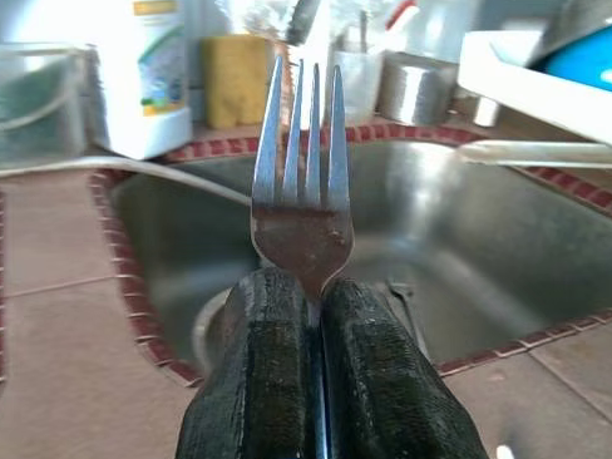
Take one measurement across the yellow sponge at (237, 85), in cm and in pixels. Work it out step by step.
Real size ≈ 8.8 cm
Edge pixels: (237, 35), (237, 124)
Size in the image = 124 - 35 = 89 px
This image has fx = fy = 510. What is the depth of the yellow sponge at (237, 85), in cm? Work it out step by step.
Depth = focal length × real size / size in the image = 510 × 8.8 / 89 = 50.4 cm
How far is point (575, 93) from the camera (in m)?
0.454
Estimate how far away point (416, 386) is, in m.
0.064
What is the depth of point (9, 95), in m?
0.376
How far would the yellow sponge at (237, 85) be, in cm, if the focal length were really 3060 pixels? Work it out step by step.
Depth = focal length × real size / size in the image = 3060 × 8.8 / 89 = 302.6 cm
